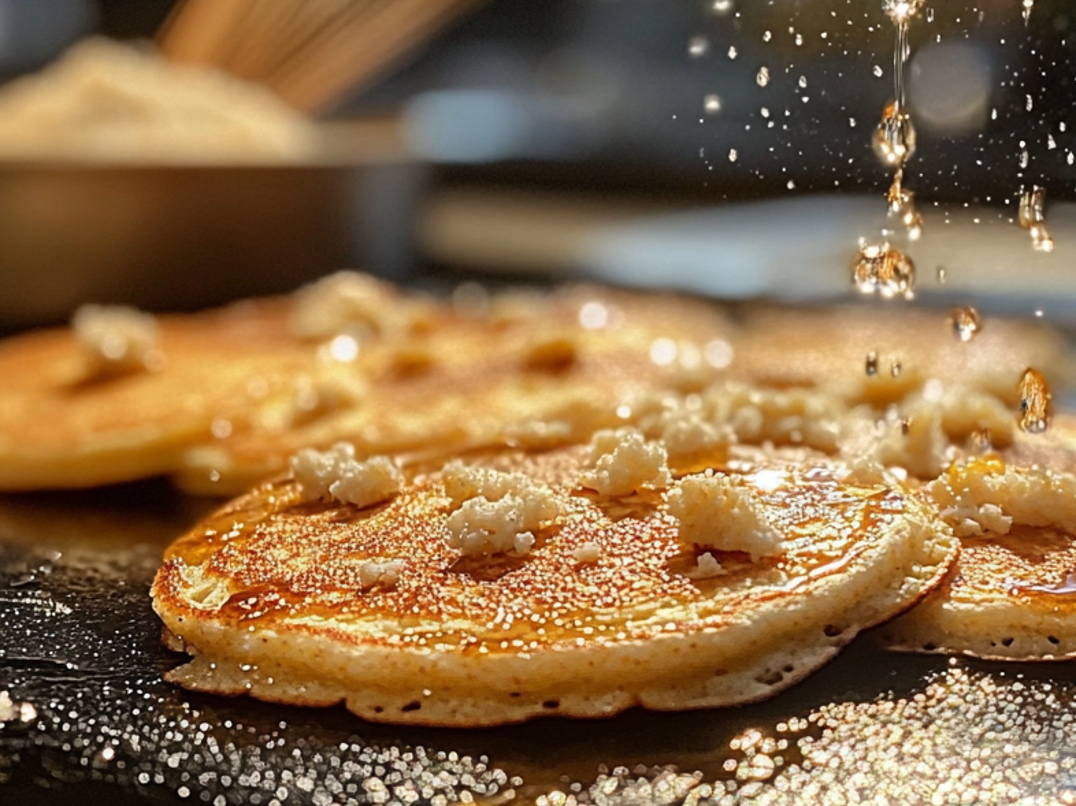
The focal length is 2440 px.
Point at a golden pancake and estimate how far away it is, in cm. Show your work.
Position in the image: (544, 597)
Endpoints: (163, 620), (948, 559)
Apparent size = sqrt((948 - 163)^2 + (620 - 559)^2) = 787 px
True size ≈ 9.9 cm
Depth = focal length * true size / apparent size = 2440 * 9.9 / 787 = 30.7 cm
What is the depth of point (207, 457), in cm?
38.5
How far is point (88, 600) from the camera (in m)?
0.34
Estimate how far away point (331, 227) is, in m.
0.54
